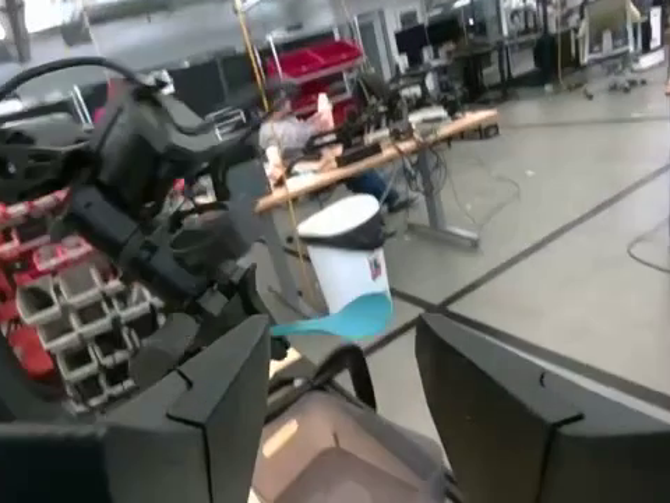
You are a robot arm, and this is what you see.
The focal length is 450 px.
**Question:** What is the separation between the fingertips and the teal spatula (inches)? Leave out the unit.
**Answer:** 9.6

